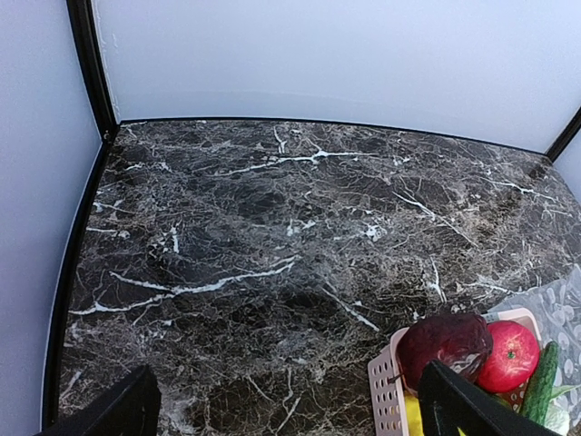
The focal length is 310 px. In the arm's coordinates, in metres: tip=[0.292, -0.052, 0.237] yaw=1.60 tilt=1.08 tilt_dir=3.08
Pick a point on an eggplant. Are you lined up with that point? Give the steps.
Eggplant: at (457, 340)
Going straight down, the gripper lands at: (252, 410)
Gap right in the image ≈ 0.143 m
Gap up in the image ≈ 0.034 m
Image right, in the arm's axes = (cos(yaw), sin(yaw)) = (cos(1.60), sin(1.60)) = (-0.029, 1.000)
Image up, in the arm's axes = (-sin(yaw), cos(yaw)) = (-1.000, -0.029)
Move = gap right × image right + gap up × image up = 0.143 × (-0.029, 1.000) + 0.034 × (-1.000, -0.029) = (-0.038, 0.142) m
Target = tip + move = (0.292, -0.052) + (-0.038, 0.142) = (0.254, 0.090) m
Length of the move = √((-0.038)² + 0.142²) = 0.147 m
Lined up (within 0.02 m)? 0.147 ≥ 0.02, so no
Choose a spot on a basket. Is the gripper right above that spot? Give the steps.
Basket: at (390, 417)
Going straight down, the gripper lands at: (252, 410)
Gap right in the image ≈ 0.124 m
Gap up in the image ≈ -0.016 m
Image right, in the arm's axes = (cos(yaw), sin(yaw)) = (cos(1.60), sin(1.60)) = (-0.029, 1.000)
Image up, in the arm's axes = (-sin(yaw), cos(yaw)) = (-1.000, -0.029)
Move = gap right × image right + gap up × image up = 0.124 × (-0.029, 1.000) + (-0.016) × (-1.000, -0.029) = (0.012, 0.124) m
Target = tip + move = (0.292, -0.052) + (0.012, 0.124) = (0.304, 0.072) m
Length of the move = √(0.012² + 0.124²) = 0.125 m
Lined up (within 0.02 m)? 0.125 ≥ 0.02, so no
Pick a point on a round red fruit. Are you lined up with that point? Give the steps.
Round red fruit: at (511, 363)
Going straight down, the gripper lands at: (252, 410)
Gap right in the image ≈ 0.227 m
Gap up in the image ≈ 0.009 m
Image right, in the arm's axes = (cos(yaw), sin(yaw)) = (cos(1.60), sin(1.60)) = (-0.029, 1.000)
Image up, in the arm's axes = (-sin(yaw), cos(yaw)) = (-1.000, -0.029)
Move = gap right × image right + gap up × image up = 0.227 × (-0.029, 1.000) + 0.009 × (-1.000, -0.029) = (-0.016, 0.227) m
Target = tip + move = (0.292, -0.052) + (-0.016, 0.227) = (0.276, 0.175) m
Length of the move = √((-0.016)² + 0.227²) = 0.228 m
Lined up (within 0.02 m)? 0.228 ≥ 0.02, so no
